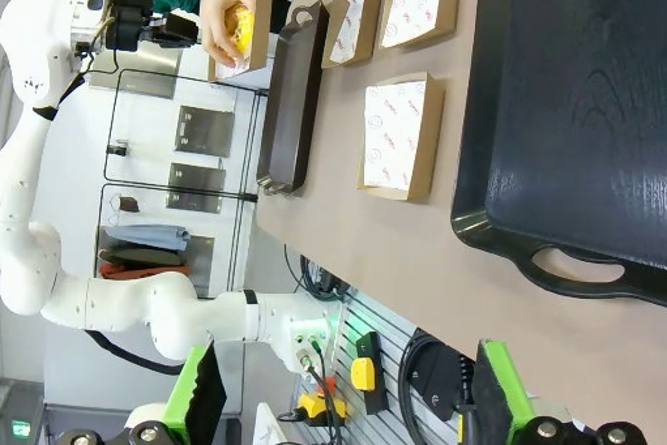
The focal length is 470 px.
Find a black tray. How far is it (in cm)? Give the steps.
Position in the image: (296, 75)
Endpoints: (277, 193), (307, 8)
Span in pixels = sqrt((307 - 277)^2 + (193 - 8)^2) = 187 px
Actual span: about 39.1 cm
Depth = focal length * actual span / span in pixels = 470 * 39.1 / 187 = 98.3 cm
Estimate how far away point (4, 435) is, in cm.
288.9
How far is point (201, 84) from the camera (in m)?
3.819
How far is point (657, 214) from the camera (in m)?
0.266
